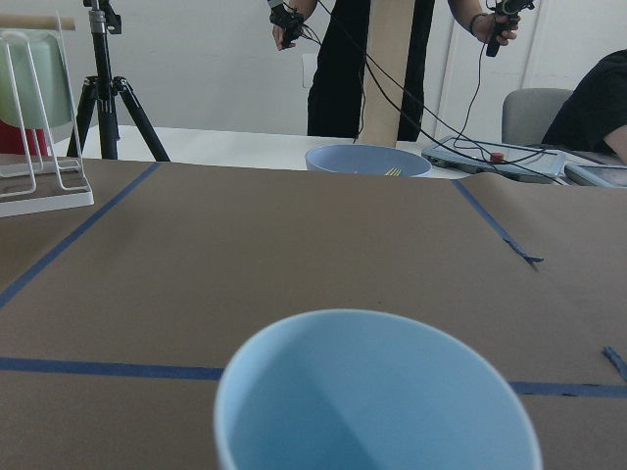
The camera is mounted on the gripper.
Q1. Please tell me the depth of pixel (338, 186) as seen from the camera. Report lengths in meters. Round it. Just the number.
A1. 0.57

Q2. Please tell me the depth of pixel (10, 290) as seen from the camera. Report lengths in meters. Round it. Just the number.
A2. 0.32

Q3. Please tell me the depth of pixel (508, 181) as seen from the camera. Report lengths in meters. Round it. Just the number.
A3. 0.61

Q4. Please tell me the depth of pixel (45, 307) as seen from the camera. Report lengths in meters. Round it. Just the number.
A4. 0.30

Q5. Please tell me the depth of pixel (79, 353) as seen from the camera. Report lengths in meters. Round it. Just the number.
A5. 0.27

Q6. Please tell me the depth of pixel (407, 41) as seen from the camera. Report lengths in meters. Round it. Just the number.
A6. 1.10

